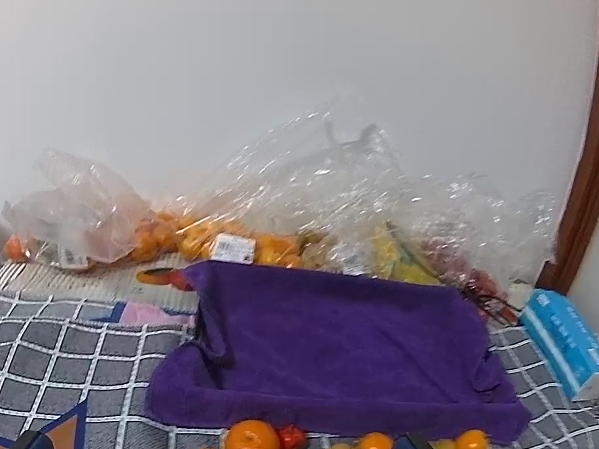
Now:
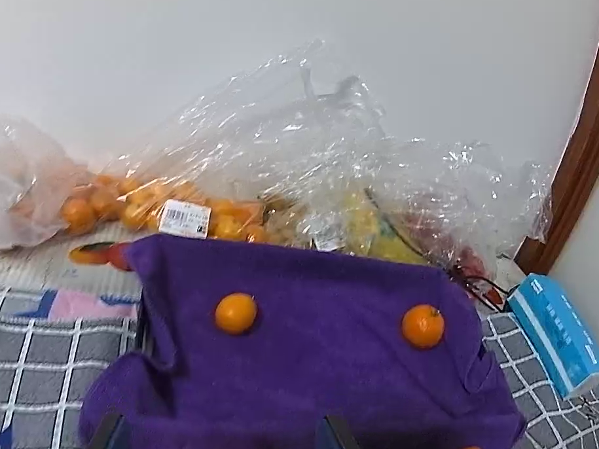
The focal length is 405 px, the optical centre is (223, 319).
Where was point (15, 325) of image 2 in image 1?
[91, 327]
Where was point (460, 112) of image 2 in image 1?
[470, 149]
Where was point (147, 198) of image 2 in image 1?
[201, 232]
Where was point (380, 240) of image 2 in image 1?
[399, 266]
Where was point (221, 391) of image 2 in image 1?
[261, 379]
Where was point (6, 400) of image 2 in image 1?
[83, 381]
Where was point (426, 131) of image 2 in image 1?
[440, 169]
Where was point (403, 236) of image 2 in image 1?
[420, 262]
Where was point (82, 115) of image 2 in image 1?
[144, 161]
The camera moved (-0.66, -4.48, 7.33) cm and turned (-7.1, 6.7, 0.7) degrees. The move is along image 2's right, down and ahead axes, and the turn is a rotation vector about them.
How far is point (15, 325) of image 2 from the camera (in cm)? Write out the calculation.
Same point in image 1: (91, 327)
Lens distortion: too large to triangulate
Depth: about 31.5 cm
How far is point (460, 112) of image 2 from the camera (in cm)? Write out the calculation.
Same point in image 1: (470, 149)
Lens distortion: too large to triangulate
Depth: about 44.3 cm
